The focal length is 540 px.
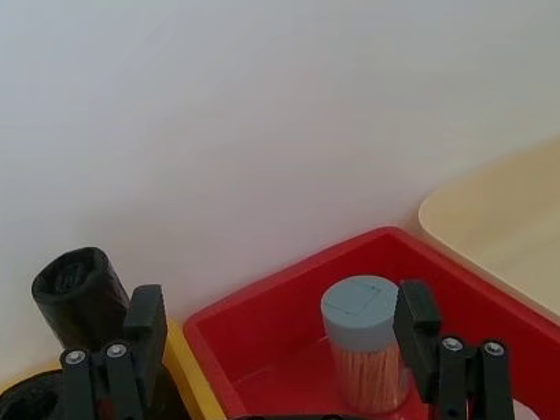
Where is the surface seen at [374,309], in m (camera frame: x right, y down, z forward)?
(0.057, 0.060, 0.325)

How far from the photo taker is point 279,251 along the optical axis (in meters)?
0.406

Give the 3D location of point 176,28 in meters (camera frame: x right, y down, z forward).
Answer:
(-0.061, -0.107, 0.325)

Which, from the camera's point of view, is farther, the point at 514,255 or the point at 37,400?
the point at 514,255

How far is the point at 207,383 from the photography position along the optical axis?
320 millimetres

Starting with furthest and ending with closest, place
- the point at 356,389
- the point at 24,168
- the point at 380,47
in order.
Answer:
the point at 380,47 > the point at 356,389 > the point at 24,168

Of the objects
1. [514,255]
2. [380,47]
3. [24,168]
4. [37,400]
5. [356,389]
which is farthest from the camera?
[514,255]

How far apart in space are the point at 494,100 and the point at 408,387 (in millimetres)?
247

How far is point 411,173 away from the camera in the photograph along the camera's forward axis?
0.442 m

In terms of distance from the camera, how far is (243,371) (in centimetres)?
40.4

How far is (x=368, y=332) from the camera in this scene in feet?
1.036

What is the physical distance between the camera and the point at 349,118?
0.399 metres

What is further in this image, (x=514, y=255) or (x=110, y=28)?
(x=514, y=255)

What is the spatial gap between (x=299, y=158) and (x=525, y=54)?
21.5 cm

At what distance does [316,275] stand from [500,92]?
216 millimetres

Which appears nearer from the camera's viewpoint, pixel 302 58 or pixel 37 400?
pixel 37 400

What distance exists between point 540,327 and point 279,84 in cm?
21.9

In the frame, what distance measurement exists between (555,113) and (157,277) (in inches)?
14.78

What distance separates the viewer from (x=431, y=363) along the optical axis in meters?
0.150

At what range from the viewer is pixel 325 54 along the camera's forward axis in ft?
1.229

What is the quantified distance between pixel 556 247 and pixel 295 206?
0.255 m

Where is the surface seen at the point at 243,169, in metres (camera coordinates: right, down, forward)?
(-0.025, -0.027, 0.373)

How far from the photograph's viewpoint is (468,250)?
474mm
